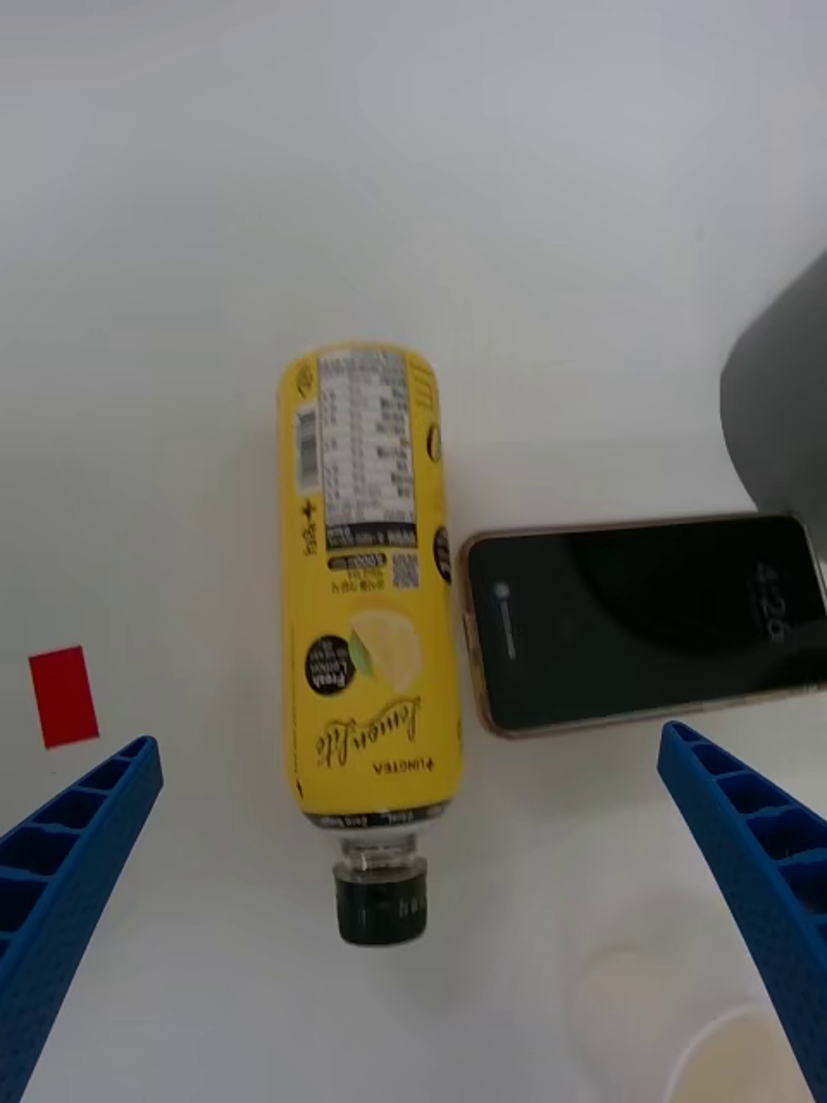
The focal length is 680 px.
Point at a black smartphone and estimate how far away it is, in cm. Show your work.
Position in the image: (645, 619)
Opposite edges: (633, 522), (659, 715)
Size in the image = sqrt((659 - 633)^2 + (715 - 522)^2) = 195 px
Actual size: about 7.8 cm
Distance = focal length * actual size / size in the image = 680 * 7.8 / 195 = 27.2 cm
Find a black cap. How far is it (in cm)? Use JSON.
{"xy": [379, 897], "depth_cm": 21.6}
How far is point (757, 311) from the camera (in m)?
0.37
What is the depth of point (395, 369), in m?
0.24
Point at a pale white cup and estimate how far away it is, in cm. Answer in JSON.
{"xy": [688, 1034], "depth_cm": 19.7}
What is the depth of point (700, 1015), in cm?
20.2
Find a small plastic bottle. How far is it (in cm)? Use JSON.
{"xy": [366, 621], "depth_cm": 22.0}
